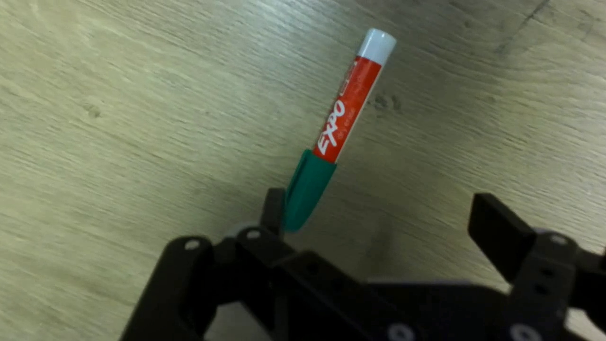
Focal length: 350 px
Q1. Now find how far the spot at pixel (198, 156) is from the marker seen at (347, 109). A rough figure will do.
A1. 9 cm

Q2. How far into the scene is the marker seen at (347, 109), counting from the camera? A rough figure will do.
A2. 20 cm

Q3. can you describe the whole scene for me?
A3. an expo marker with a green cap, a red label and a white end is lying on a light wood-grain surface. the black jaws of a gripper reach in from the bottom of the view, with one of them right by the marker's cap. nothing else is lying on the surface.

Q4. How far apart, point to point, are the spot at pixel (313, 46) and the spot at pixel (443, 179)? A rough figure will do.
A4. 12 cm

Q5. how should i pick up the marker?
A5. grip it gently across the middle of its barrel, so you don't pull the cap off.

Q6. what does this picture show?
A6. it shows a black gripper close to a green-capped expo marker on a wood-grain surface.

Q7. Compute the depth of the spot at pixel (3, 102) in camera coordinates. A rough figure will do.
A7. 20 cm

